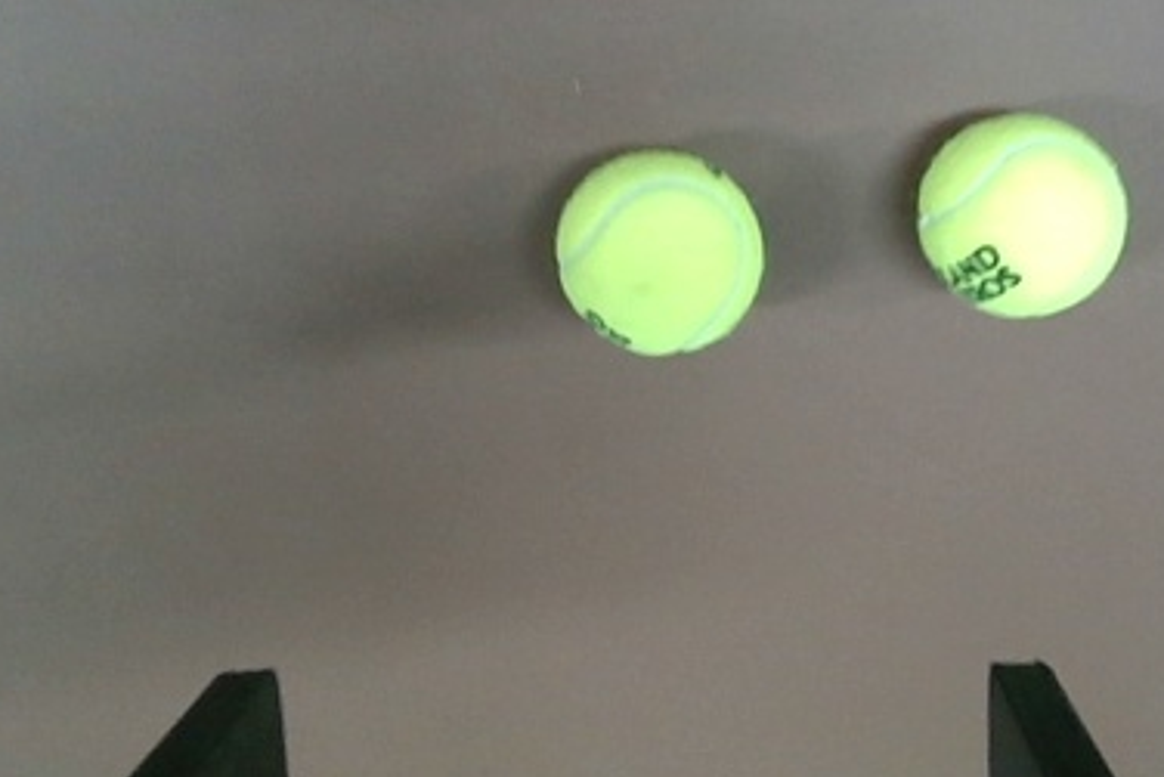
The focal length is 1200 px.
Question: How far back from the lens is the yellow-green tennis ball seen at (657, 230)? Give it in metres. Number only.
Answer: 0.37

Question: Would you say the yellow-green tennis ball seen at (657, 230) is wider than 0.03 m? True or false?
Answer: true

